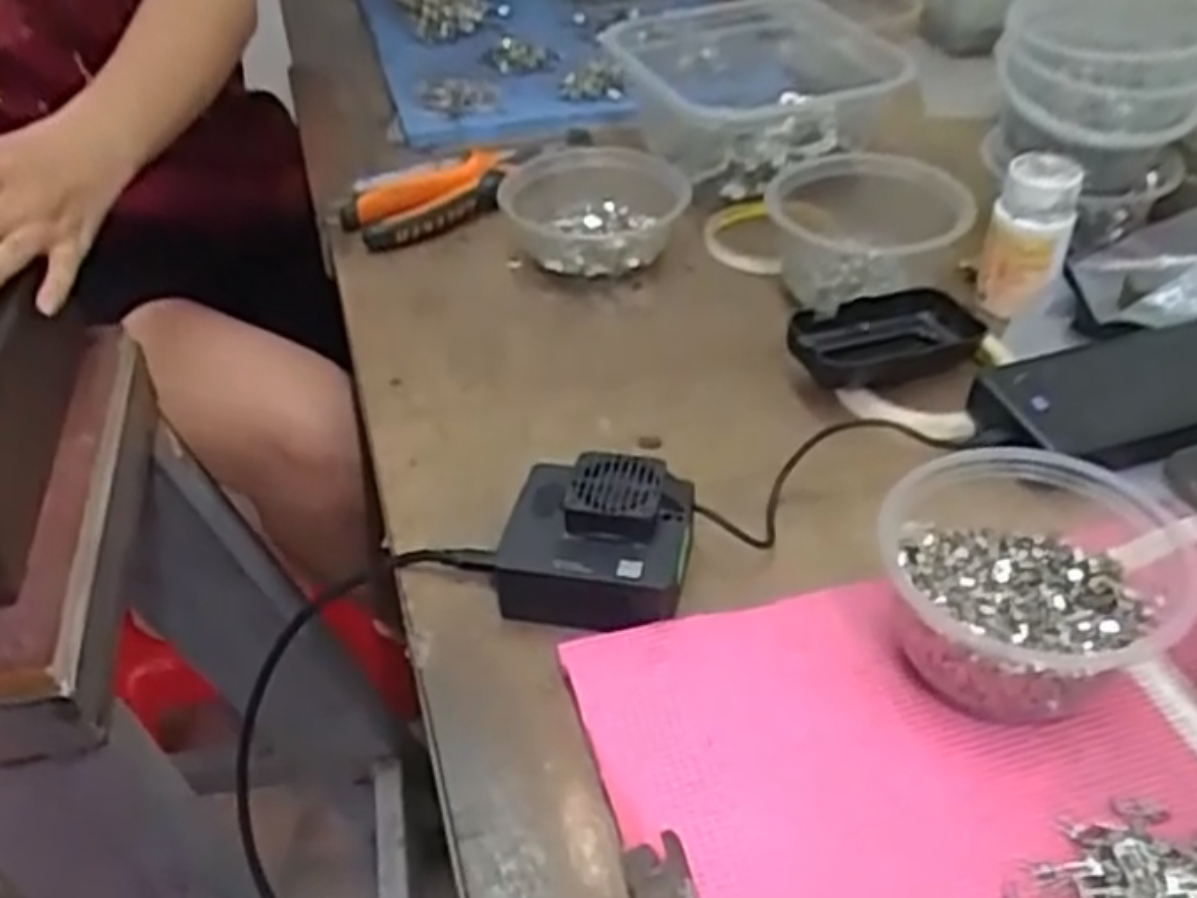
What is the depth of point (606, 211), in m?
0.69
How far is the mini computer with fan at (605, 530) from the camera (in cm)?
50.0
